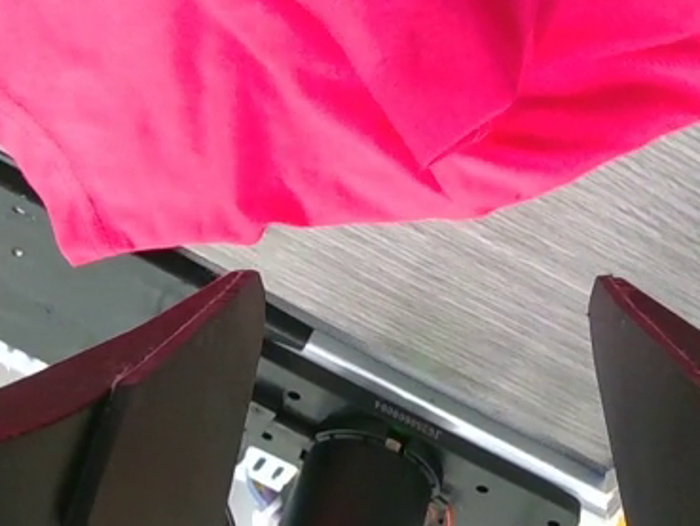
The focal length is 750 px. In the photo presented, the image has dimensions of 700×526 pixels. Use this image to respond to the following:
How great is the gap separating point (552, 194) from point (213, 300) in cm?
15.8

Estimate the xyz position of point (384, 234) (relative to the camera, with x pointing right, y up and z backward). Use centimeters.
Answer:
(1.4, 1.1, -28.5)

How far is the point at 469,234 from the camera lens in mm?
272

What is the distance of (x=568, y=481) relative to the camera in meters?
0.35

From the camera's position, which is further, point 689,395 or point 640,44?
point 640,44

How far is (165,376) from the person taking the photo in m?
0.10

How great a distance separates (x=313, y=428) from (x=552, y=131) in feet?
0.69

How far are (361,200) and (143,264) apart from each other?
0.12 m

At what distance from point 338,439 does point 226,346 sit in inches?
8.91

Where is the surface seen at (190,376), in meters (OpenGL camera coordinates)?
(-0.022, -0.016, -0.111)

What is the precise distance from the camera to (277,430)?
1.263 ft

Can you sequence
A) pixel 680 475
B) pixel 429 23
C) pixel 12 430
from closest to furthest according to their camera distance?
pixel 12 430 < pixel 680 475 < pixel 429 23

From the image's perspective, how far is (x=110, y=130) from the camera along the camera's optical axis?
286mm

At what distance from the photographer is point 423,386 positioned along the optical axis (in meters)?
0.34

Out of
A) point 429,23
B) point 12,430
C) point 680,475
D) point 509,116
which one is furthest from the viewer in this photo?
point 509,116

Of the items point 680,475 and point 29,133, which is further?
point 29,133

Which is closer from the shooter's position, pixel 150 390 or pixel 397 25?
pixel 150 390

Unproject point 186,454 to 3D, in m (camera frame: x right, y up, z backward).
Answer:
(-0.023, -0.027, -0.111)

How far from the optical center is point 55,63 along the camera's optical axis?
0.875ft

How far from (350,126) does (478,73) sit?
0.07m

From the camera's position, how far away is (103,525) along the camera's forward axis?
0.09 metres

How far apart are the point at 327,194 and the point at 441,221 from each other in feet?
0.14

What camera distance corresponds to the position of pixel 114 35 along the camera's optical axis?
0.836 ft
